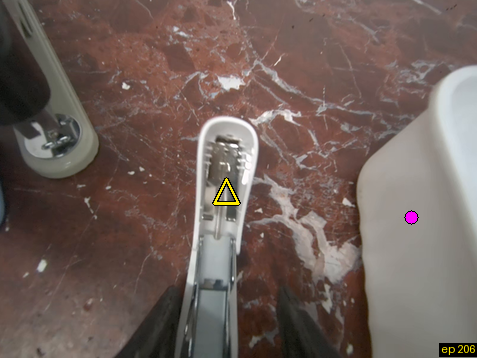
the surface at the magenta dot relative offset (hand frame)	3.2 inches to the right; 1.4 inches up; 0.3 inches forward
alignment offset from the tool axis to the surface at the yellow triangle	0.1 inches to the right; 1.5 inches up
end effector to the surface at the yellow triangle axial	0.9 inches
